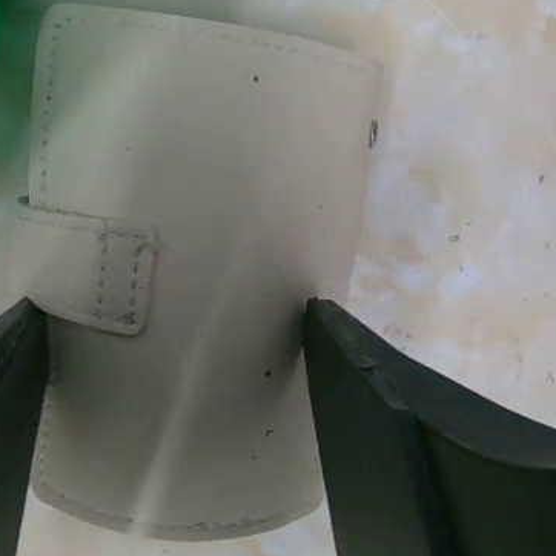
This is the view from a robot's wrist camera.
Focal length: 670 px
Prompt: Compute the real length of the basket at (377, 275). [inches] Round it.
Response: not visible

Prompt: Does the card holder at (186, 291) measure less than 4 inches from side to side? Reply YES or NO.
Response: YES

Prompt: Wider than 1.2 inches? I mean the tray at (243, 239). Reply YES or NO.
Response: not in the image

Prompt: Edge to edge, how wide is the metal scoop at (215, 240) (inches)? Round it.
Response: no metal scoop in view

